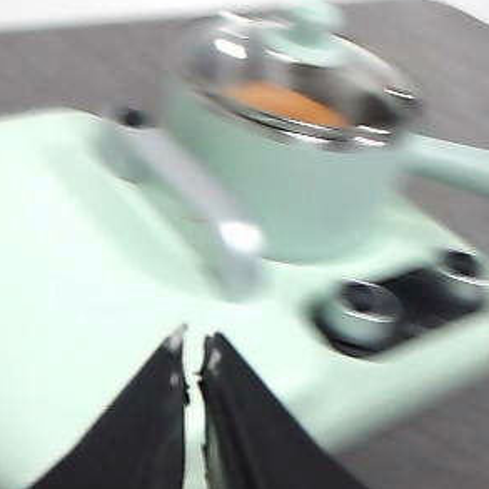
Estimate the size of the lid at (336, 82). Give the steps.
True size ≈ 15.3 cm
Endpoints: (198, 23), (414, 116)
Size in pixels = √((414 − 198)² + (116 − 23)²) = 235 px
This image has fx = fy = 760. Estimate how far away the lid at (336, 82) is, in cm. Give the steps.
Distance from the camera = focal length × true size / size in pixels = 760 × 15.3 / 235 = 49.5 cm
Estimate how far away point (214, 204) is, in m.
0.367
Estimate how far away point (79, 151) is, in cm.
45.5
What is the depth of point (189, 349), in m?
0.337
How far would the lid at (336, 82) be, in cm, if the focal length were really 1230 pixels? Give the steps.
Distance from the camera = focal length × true size / size in pixels = 1230 × 15.3 / 235 = 80.1 cm
